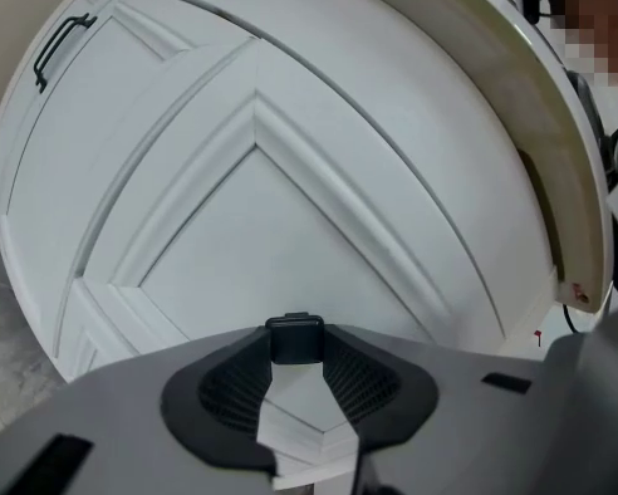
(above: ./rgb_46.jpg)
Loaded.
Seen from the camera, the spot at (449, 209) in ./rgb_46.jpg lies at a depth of 56 centimeters.
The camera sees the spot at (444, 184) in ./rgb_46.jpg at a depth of 55 centimeters.
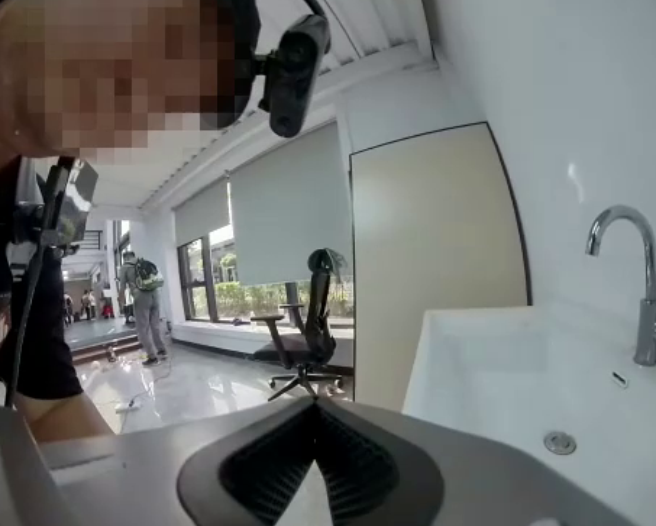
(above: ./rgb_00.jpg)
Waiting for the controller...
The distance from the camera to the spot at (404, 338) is 105 centimeters.
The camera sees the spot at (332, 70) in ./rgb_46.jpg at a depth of 47 centimeters.
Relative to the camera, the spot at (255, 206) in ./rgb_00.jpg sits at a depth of 260 centimeters.
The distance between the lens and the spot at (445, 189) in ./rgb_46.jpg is 55 centimeters.
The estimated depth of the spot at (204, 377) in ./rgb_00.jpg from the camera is 209 centimeters.
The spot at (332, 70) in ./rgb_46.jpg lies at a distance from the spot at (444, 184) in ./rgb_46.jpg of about 52 centimeters.
